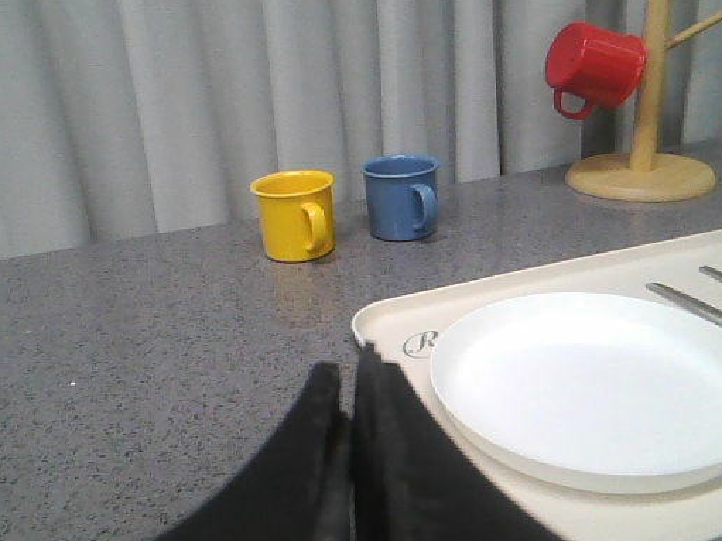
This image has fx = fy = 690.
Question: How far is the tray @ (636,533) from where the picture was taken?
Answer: ~12.2 inches

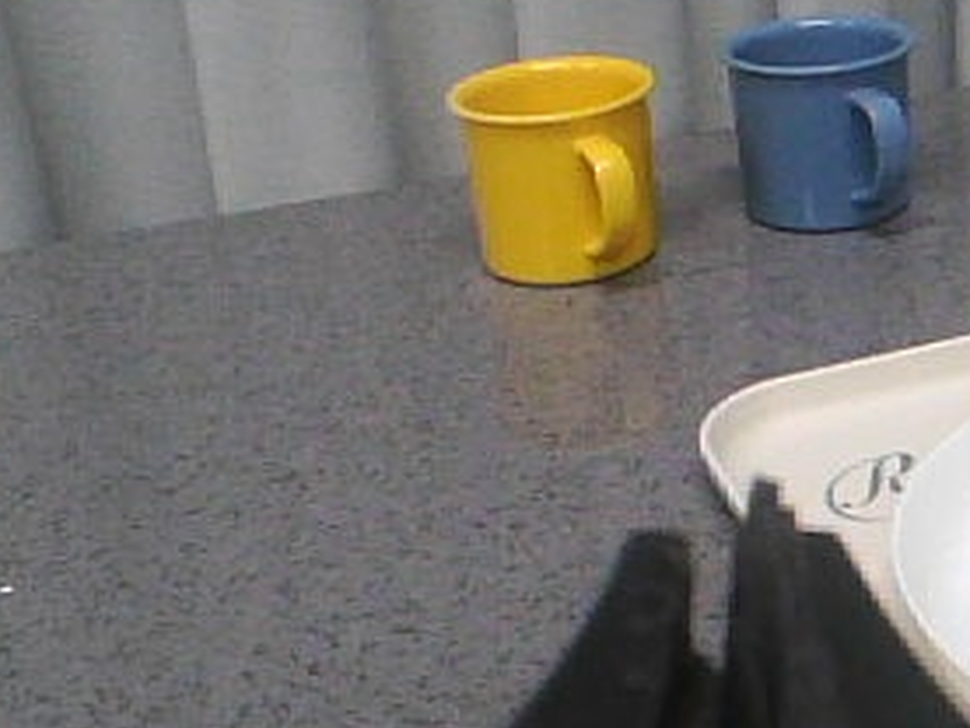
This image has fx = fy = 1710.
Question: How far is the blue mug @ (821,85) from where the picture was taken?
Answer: ~25.1 inches

